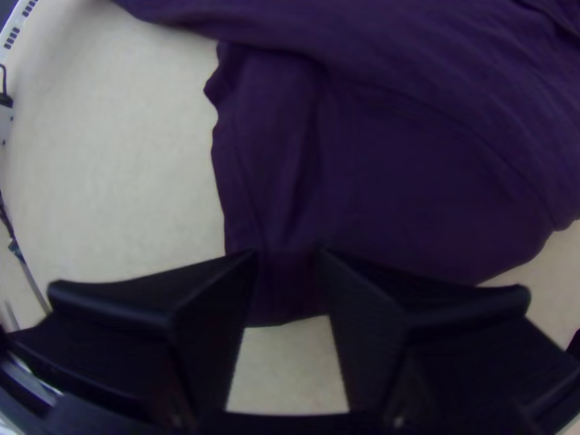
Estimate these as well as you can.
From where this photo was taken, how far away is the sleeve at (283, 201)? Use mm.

127 millimeters.

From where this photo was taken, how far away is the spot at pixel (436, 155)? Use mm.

120 millimeters.

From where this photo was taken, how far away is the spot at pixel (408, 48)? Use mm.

115 millimeters.

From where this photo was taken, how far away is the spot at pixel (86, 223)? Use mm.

169 millimeters.

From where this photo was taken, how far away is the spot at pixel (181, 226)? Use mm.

148 millimeters.

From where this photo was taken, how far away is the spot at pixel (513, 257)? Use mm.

111 millimeters.

